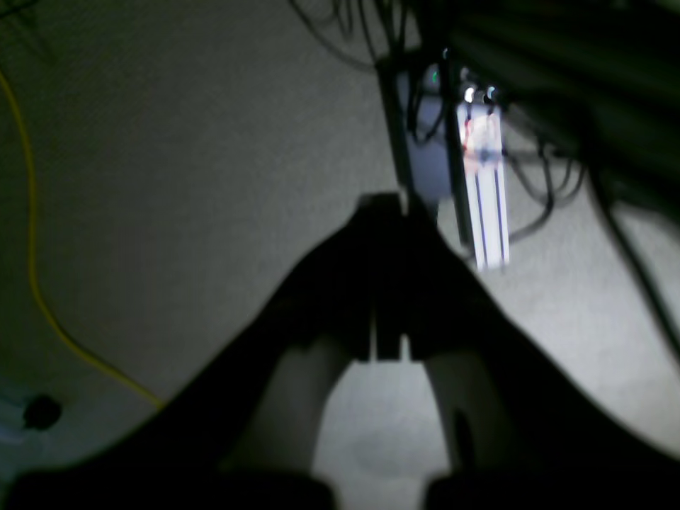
distance camera to point (188, 166) = 514 mm
true distance point (206, 168) to point (143, 134) = 78 mm
point-to-point distance point (217, 171)–point (267, 129) = 87 mm
sensor-to-point (143, 134) distance = 498 mm
point (206, 168) depth estimate = 514 mm
